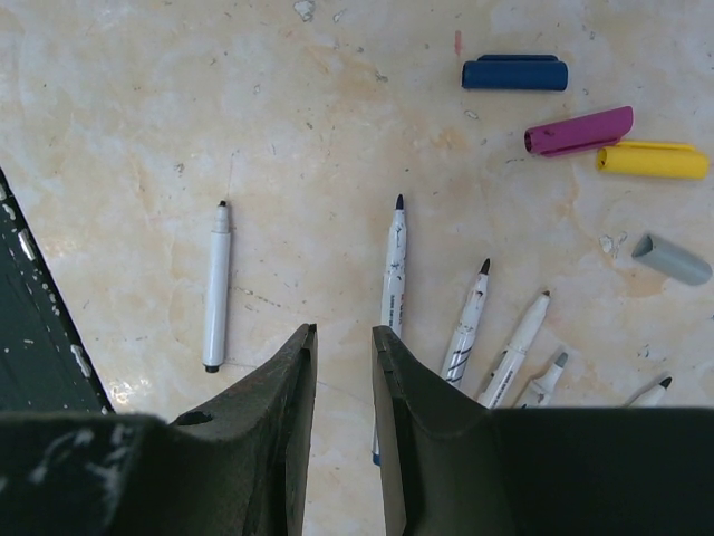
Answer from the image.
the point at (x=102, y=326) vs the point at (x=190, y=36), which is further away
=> It's the point at (x=102, y=326).
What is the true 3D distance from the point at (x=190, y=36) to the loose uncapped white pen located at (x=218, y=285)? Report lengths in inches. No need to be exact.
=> About 4 inches, straight-line.
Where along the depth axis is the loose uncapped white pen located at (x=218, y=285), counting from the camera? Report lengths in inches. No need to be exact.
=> Estimated at 8 inches.
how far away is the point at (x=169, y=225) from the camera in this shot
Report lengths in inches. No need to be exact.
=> 8 inches or so.
